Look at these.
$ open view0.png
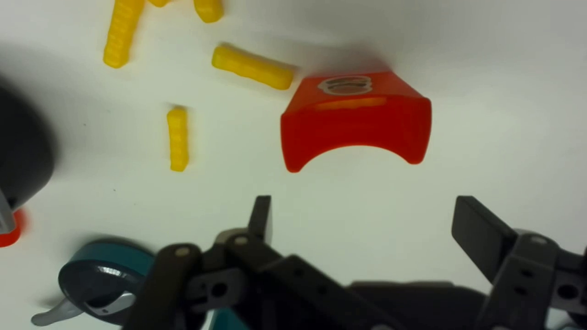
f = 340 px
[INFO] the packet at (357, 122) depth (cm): 17.9
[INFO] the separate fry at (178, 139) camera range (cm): 25.5
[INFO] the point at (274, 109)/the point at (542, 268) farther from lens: point at (274, 109)
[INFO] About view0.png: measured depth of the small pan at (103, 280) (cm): 32.9
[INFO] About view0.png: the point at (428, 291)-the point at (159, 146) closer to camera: point at (428, 291)
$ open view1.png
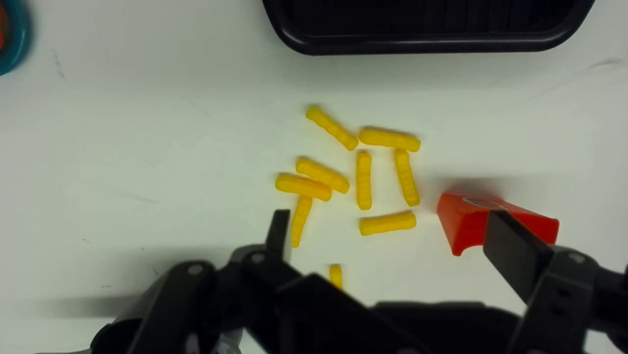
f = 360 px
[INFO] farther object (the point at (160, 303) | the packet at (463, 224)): packet at (463, 224)
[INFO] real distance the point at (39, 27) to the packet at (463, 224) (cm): 39.3
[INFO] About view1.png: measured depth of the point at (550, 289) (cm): 9.3
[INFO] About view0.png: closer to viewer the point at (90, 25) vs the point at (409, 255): point at (90, 25)
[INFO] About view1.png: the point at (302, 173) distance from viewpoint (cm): 33.2
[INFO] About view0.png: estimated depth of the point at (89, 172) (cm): 29.5
